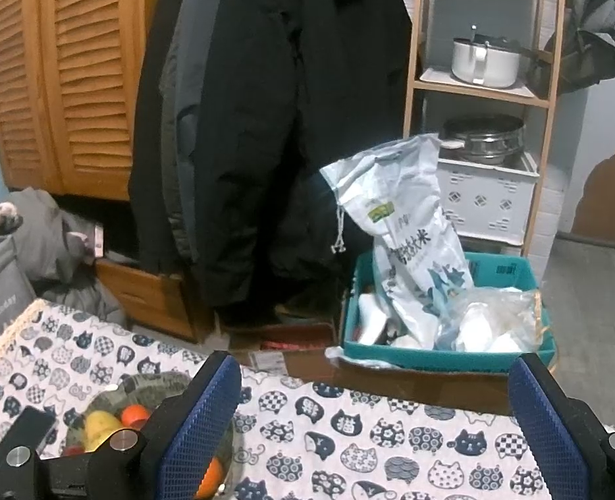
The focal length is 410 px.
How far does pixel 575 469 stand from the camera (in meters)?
0.057

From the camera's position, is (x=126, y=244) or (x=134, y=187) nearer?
(x=134, y=187)

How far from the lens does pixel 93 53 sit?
2.445ft

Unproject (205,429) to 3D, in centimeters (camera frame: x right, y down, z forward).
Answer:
(-2.6, 4.3, 9.1)

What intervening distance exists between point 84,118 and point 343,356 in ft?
2.632

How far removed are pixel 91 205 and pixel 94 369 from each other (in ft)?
2.390

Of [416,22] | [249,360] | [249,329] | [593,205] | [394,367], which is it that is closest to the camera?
[394,367]

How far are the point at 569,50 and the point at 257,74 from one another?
2.067ft

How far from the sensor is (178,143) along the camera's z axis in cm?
67.9

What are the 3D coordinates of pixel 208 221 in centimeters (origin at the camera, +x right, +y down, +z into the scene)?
(-17.3, -4.9, 69.1)

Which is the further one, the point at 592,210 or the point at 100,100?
the point at 592,210

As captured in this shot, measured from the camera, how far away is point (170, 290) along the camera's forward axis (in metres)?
1.014

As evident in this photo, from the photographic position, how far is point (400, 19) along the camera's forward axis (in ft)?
2.739

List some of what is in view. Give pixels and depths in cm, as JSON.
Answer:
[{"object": "white sack", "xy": [407, 249], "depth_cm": 64.9}]

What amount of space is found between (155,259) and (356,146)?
47.4cm

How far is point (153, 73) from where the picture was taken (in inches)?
26.82

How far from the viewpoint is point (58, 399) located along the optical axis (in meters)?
0.519

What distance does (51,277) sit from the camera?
889 mm
